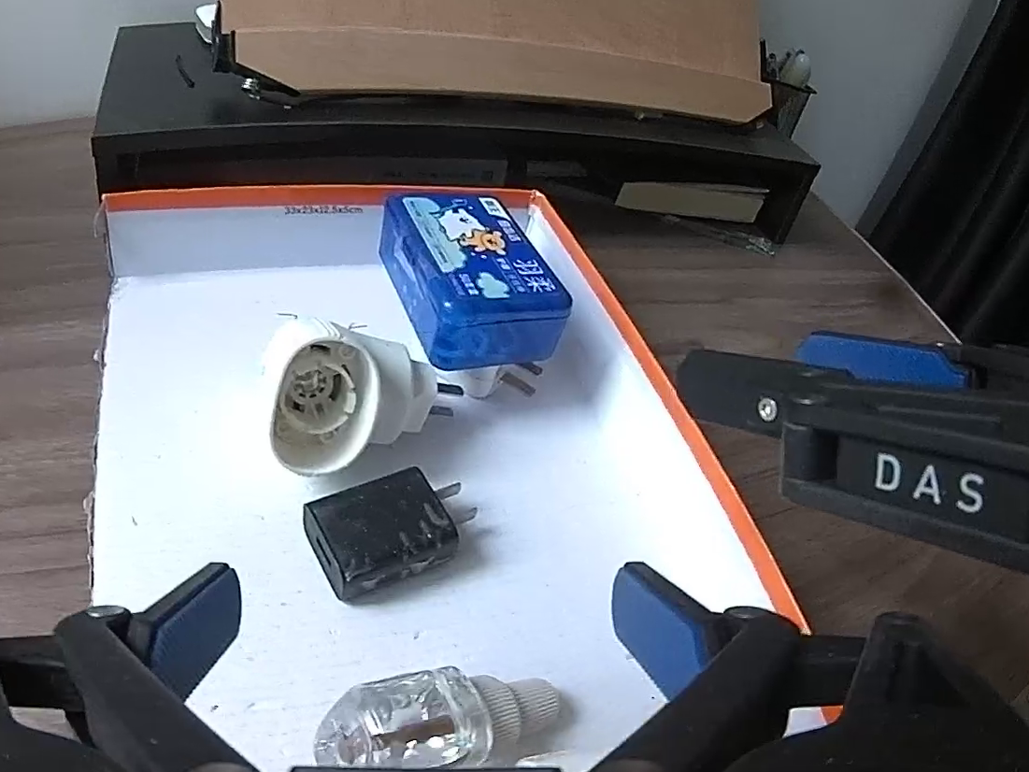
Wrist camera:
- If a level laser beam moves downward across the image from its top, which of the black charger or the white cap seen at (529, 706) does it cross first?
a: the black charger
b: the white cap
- a: the black charger
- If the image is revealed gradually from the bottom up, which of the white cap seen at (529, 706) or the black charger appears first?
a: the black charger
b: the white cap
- b: the white cap
